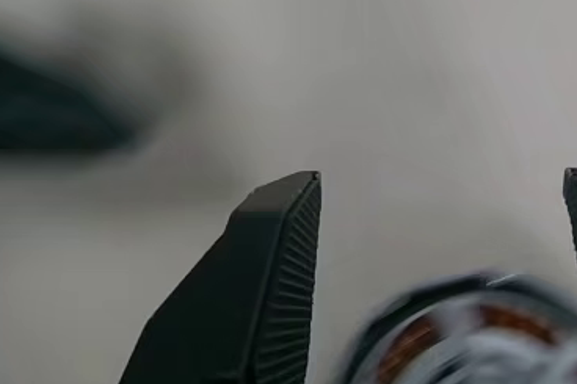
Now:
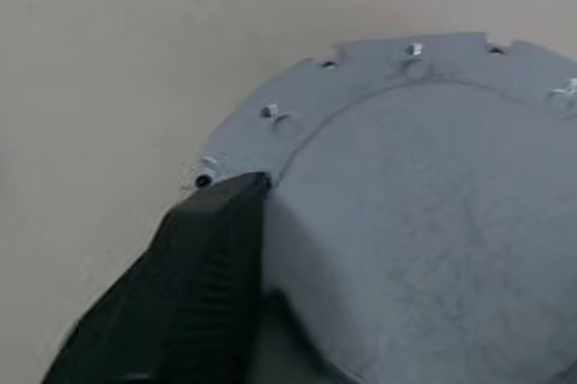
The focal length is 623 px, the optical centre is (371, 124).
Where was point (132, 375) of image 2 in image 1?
on the gripper
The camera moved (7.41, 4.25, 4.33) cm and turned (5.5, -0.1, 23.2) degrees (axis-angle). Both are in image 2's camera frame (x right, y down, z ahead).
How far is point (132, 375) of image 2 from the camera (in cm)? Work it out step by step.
Match in image 1: it moves with the camera, so can't triangulate
Depth ≈ 5.7 cm
